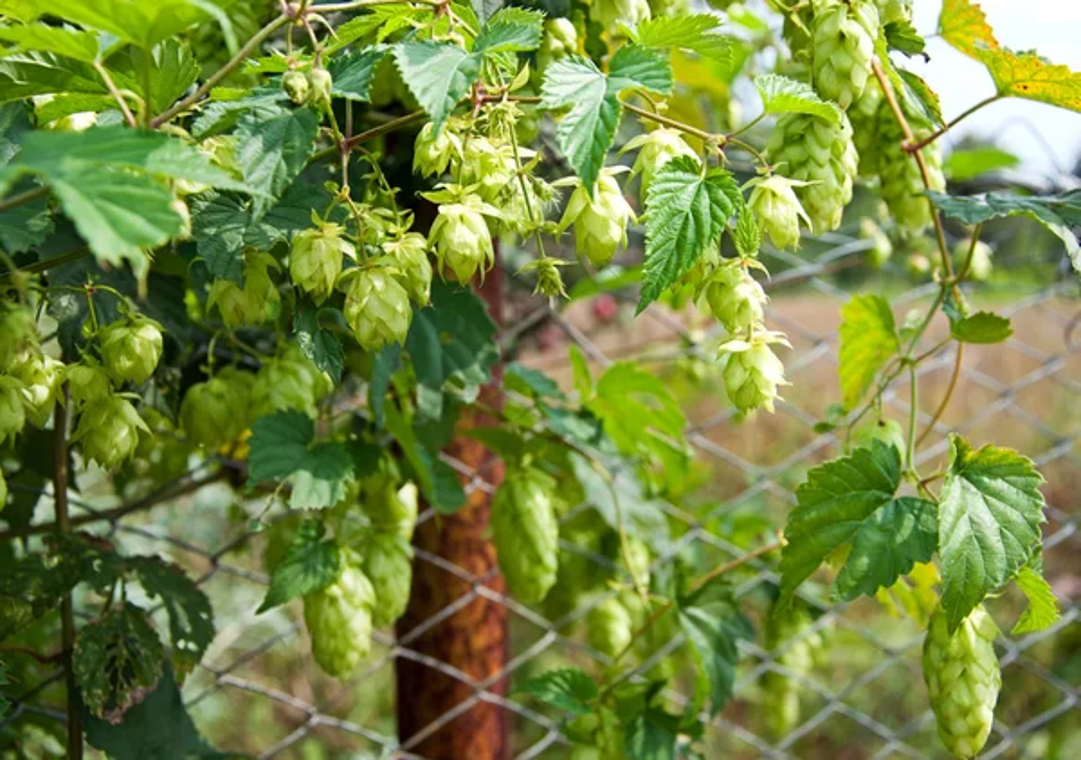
Input: Which one is closer up, the green leaf at x=986, y=523 or the green hop cone at x=526, y=532? Tell me briefly.
Output: The green leaf, I think.
Input: Is point x=213, y=415 nearer the camera than point x=442, y=62, or is it the reverse? Answer in a sentence.
Output: Point x=442, y=62 is nearer.
Input: What's the depth of point x=957, y=633 in this frame? Roughly is fine. Tell me briefly.
Output: About 483 millimeters from the camera.
